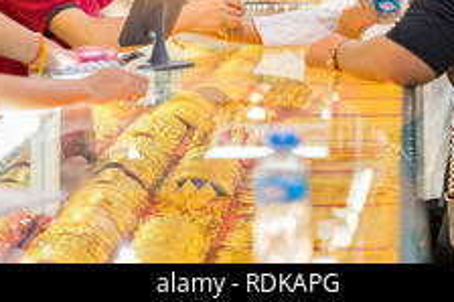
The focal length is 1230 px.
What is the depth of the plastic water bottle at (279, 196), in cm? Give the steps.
Endpoints: (283, 129), (283, 263)
Real span ≈ 21.3 cm
Apparent span = 263 − 129 = 134 px
Distance = focal length × real span / apparent span = 1230 × 21.3 / 134 = 195.5 cm
